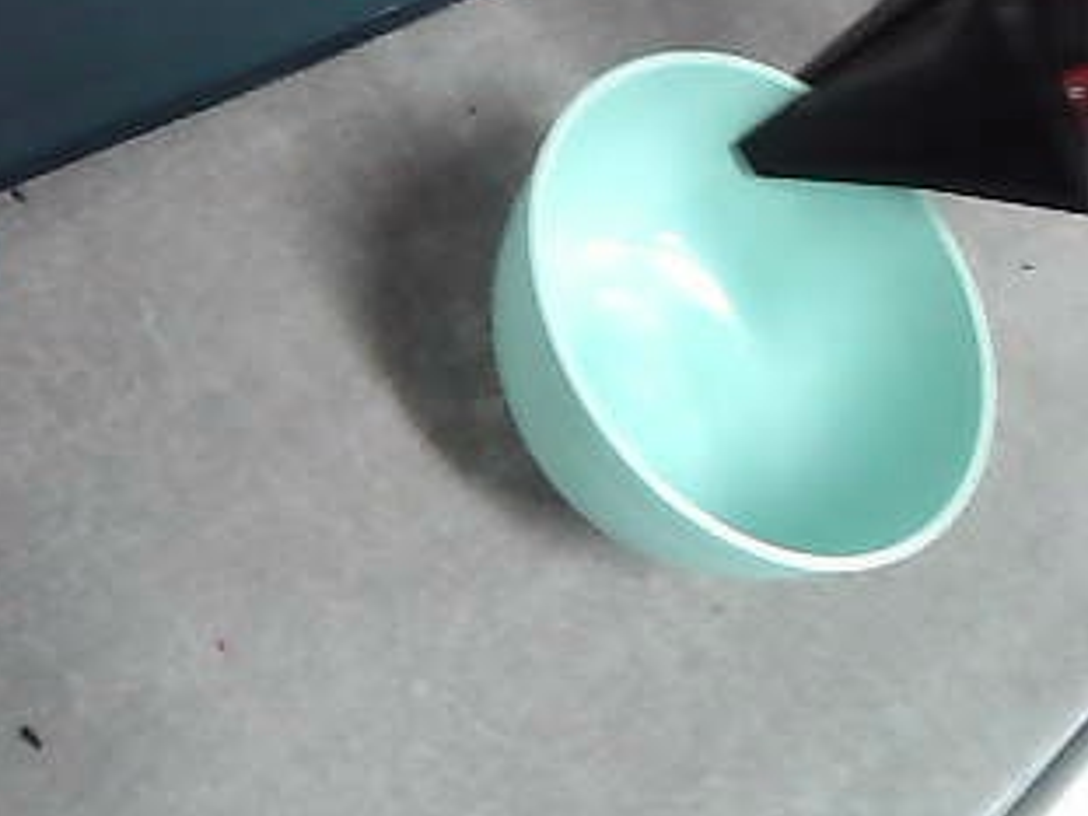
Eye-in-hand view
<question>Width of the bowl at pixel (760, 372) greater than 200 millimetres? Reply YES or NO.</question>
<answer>NO.</answer>
